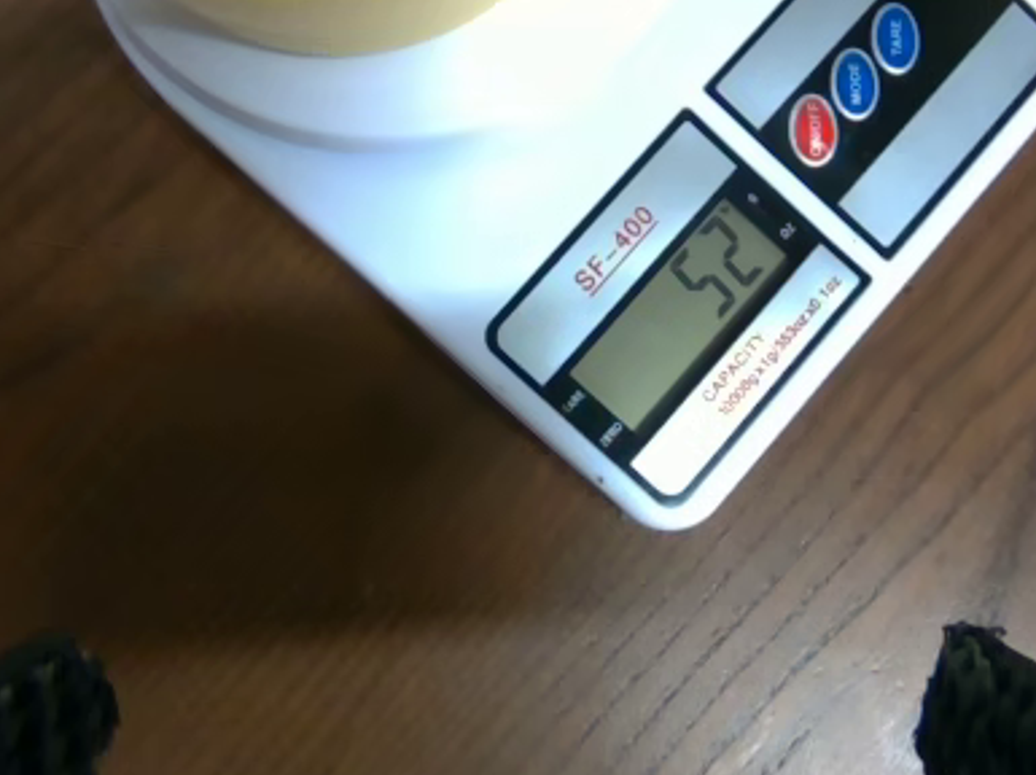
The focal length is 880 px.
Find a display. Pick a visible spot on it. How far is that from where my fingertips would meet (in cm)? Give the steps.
Where the fingertips would meet: pixel (515, 689), depth ~ 9.5 cm
Display: pixel (722, 262), depth ~ 18.8 cm
Ahead = object depth - fingertip depth = 18.8 - 9.5 = 9.3 cm
Right of the fingertips ~ 4.3 cm
Down from the fingertips ~ -5.9 cm
Total distance = sqrt(ahead**2 + right**2 + down**2) = sqrt(9.3**2 + 4.3**2 + (-5.9)**2) = 11.8 cm
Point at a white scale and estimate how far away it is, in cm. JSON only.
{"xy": [644, 178], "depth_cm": 18.7}
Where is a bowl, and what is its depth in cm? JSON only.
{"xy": [375, 12], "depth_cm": 14.9}
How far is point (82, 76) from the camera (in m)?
0.21
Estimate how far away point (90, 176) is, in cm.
20.9
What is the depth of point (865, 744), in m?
0.19
